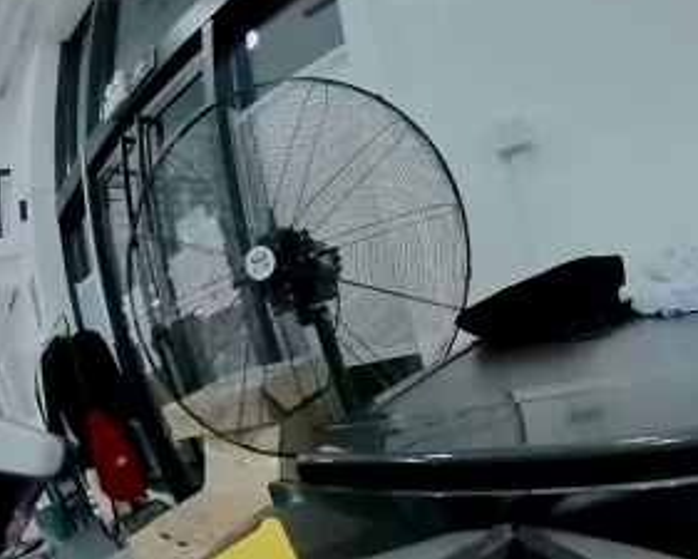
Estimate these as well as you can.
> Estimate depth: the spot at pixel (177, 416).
133.7 cm
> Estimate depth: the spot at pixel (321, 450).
18.3 cm
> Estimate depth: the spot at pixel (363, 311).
97.1 cm
